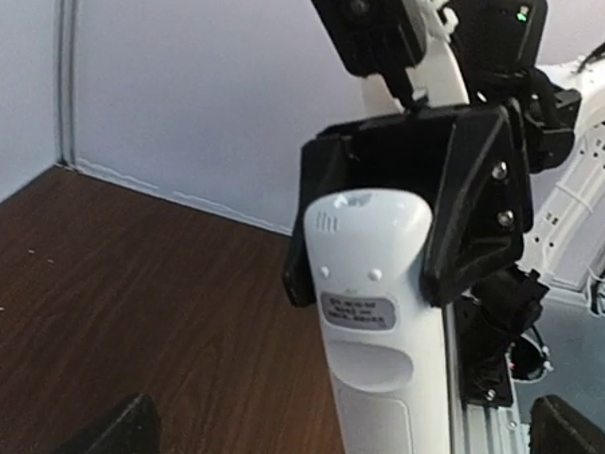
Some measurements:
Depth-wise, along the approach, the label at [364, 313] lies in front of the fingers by 4.5 cm.
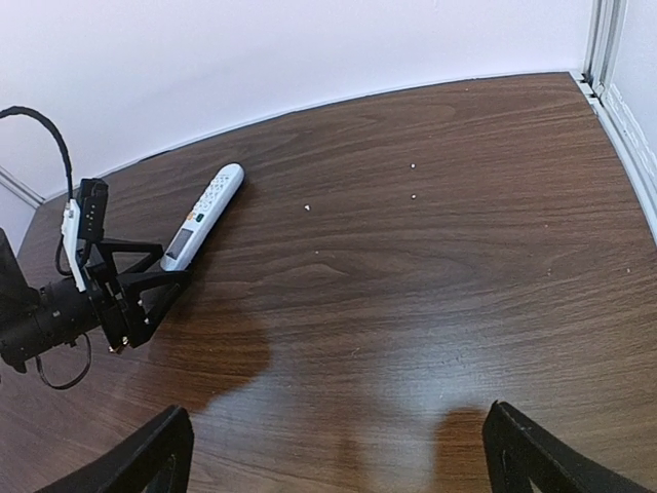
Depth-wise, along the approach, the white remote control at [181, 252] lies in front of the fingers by 24.9 cm.
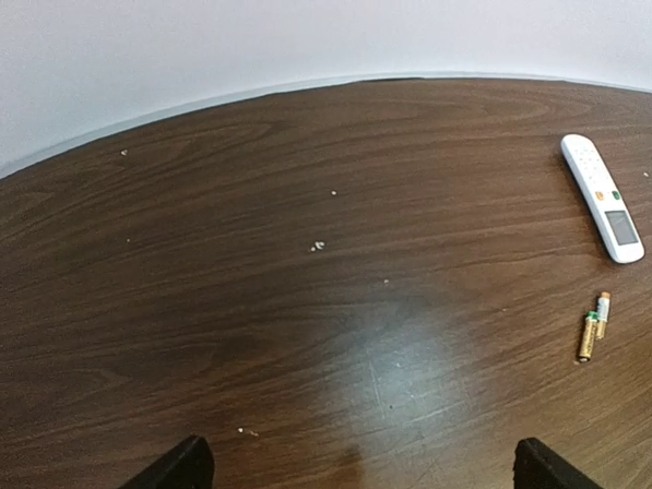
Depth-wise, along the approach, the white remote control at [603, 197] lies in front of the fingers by 24.0 cm.
